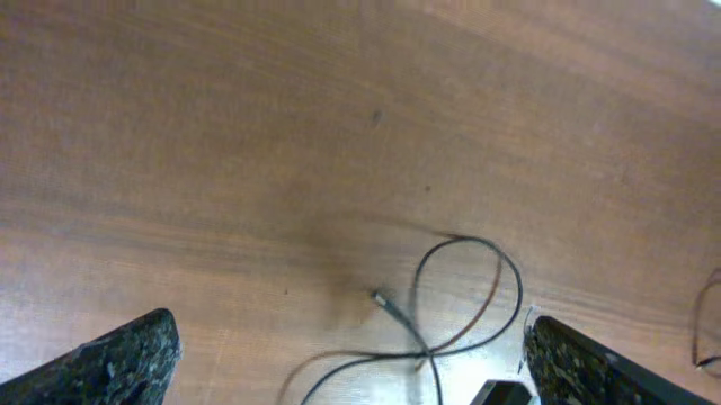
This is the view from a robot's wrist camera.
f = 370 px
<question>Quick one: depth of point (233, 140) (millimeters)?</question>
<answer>around 313 mm</answer>
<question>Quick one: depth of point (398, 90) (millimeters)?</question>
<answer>around 352 mm</answer>
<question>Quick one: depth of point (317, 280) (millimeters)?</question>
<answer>around 339 mm</answer>
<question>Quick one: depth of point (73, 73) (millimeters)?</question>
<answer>around 279 mm</answer>
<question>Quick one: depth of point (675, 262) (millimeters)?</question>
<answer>around 464 mm</answer>
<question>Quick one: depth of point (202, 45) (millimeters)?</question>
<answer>around 303 mm</answer>
